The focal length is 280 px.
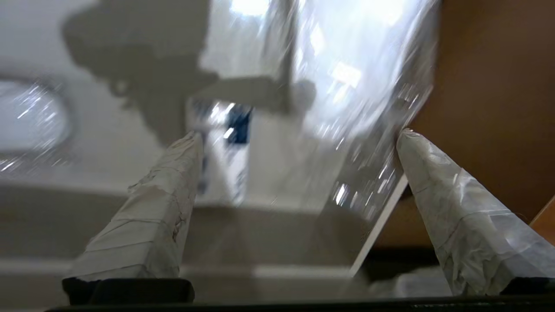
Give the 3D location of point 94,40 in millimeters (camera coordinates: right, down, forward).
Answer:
(-241, -151, 359)

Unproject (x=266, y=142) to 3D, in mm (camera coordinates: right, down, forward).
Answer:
(-21, -24, 481)

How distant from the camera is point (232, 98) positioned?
43.1cm

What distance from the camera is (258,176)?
1.661 ft

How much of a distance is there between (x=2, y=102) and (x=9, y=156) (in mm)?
74

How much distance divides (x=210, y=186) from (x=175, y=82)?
0.184 meters

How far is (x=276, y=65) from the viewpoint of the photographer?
418 mm

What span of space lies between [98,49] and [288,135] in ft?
0.984

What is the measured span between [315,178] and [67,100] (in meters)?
0.412

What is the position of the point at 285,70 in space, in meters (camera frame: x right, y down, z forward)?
(0.009, -0.130, 0.423)

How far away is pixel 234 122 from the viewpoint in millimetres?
451

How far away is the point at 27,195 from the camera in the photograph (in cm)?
42.3

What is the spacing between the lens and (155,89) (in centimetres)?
40.4

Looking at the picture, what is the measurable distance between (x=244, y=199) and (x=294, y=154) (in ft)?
0.412

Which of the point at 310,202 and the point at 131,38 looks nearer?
the point at 131,38

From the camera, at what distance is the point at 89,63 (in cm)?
37.0

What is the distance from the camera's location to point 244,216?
0.532 meters

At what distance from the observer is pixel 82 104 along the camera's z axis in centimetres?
39.1

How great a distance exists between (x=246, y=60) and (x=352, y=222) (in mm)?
309

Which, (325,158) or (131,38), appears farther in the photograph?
(325,158)
